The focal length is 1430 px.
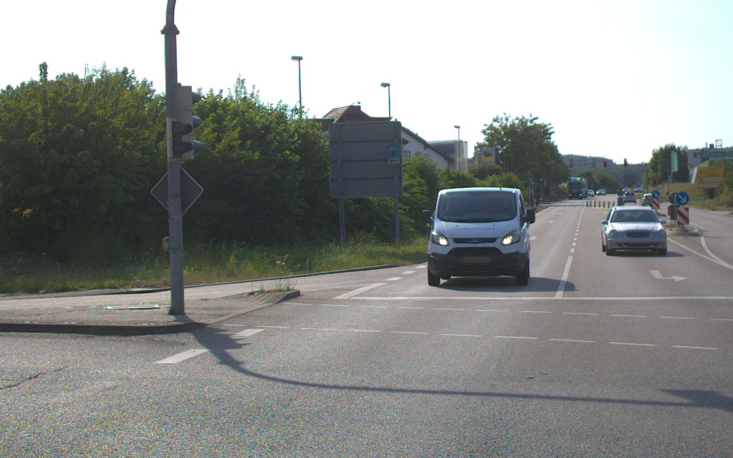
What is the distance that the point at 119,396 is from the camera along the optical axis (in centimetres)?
1188

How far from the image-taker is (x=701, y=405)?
11.1 m

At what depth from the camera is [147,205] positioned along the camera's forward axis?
140ft

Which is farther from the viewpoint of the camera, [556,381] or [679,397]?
[556,381]

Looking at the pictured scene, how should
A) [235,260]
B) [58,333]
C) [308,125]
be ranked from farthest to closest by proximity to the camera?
[308,125] → [235,260] → [58,333]

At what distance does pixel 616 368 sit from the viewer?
44.8 feet

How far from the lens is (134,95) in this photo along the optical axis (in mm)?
43580

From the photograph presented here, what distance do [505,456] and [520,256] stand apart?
18.7 meters

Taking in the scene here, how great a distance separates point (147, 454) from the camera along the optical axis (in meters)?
8.97

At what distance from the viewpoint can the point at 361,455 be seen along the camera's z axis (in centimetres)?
894

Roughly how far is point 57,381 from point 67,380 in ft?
0.30

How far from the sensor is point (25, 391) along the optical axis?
1232 cm

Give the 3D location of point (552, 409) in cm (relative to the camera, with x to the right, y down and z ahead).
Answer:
(142, 137, 1089)

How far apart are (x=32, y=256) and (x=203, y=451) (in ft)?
96.5

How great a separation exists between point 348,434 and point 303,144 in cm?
3711

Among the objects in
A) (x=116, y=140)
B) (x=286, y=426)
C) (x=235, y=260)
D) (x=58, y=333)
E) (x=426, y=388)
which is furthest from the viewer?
(x=116, y=140)

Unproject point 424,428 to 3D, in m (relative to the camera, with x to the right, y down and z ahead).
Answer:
(0.40, 1.39, 10.02)

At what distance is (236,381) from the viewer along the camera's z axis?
504 inches

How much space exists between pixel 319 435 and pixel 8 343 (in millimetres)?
7969

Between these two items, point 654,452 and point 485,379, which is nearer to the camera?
point 654,452

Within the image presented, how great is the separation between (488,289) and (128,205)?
17976mm

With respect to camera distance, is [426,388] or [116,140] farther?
[116,140]

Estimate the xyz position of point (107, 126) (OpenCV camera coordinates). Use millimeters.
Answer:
(-6955, -2736, 38399)
